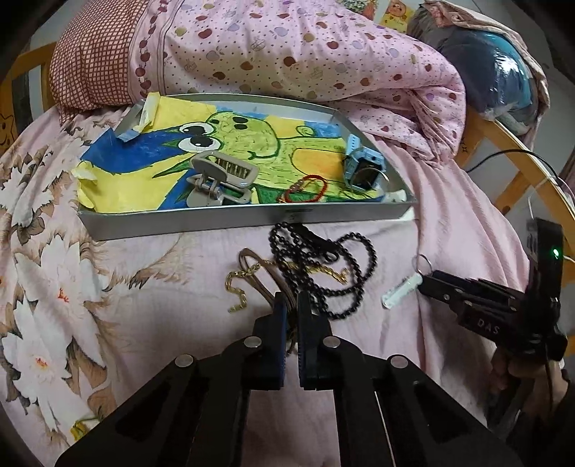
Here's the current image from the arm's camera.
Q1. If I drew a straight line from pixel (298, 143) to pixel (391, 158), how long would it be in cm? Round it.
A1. about 19 centimeters

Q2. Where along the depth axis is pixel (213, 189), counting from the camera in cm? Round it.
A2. about 16 centimeters

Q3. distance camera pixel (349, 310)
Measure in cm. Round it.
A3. about 16 centimeters

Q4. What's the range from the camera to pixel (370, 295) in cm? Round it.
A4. about 17 centimeters

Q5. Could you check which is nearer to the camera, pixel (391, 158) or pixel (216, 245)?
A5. pixel (216, 245)

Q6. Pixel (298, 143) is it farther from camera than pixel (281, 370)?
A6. yes

